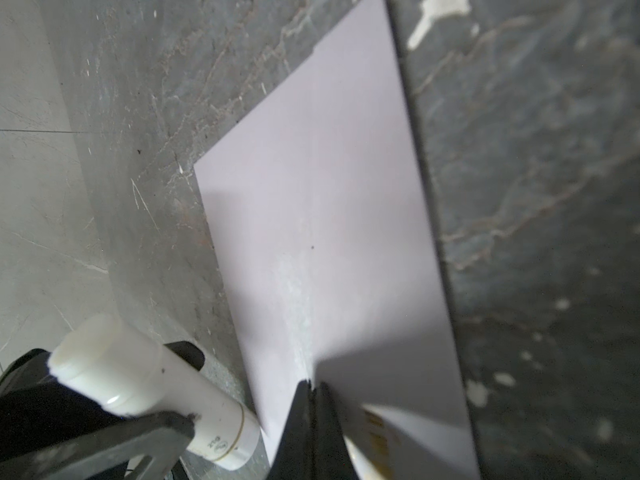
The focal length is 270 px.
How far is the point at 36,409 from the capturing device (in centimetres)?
11.7

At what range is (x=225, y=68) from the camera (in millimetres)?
98

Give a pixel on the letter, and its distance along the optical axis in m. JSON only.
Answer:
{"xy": [375, 432], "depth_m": 0.082}

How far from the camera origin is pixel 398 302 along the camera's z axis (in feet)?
0.221

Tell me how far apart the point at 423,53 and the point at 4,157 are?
0.693 metres

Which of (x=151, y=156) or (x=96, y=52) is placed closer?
(x=151, y=156)

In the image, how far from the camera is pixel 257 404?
0.460 feet

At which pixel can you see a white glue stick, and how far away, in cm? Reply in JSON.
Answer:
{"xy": [146, 382], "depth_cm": 9.4}

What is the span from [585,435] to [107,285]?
724 mm

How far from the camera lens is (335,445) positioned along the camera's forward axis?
0.064 m

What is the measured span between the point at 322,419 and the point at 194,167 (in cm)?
11.9

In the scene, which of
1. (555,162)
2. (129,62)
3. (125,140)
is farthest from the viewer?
(125,140)

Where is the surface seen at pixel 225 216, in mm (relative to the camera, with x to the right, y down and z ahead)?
(-44, -10, 123)

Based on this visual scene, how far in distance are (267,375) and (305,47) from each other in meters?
0.122

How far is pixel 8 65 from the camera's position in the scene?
1.447 ft

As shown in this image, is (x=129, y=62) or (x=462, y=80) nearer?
(x=462, y=80)

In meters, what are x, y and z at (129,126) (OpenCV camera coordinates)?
(-0.143, -0.080, 0.198)

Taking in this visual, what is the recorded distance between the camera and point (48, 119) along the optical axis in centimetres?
48.0

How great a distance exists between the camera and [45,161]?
1.585 feet
